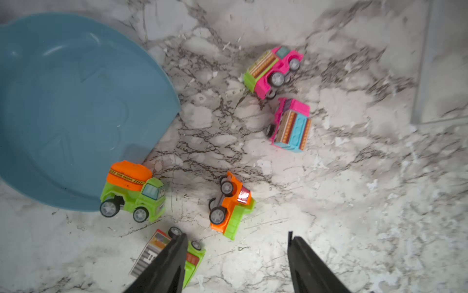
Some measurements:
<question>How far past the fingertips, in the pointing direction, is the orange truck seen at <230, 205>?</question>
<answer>4.3 cm ahead.</answer>
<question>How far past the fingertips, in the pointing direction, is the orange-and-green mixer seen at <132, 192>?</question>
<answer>4.2 cm ahead.</answer>
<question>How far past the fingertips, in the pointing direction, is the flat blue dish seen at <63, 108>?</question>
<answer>8.3 cm ahead.</answer>
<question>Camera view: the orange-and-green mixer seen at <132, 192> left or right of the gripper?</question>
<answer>For the orange-and-green mixer seen at <132, 192>, it's left.</answer>
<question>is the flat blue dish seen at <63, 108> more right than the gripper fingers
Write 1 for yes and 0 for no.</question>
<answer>0</answer>
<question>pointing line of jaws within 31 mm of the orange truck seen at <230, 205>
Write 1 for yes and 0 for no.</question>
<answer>1</answer>
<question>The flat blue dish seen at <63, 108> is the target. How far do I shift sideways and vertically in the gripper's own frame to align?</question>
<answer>Shift 15.4 cm to the left and 5.3 cm up.</answer>
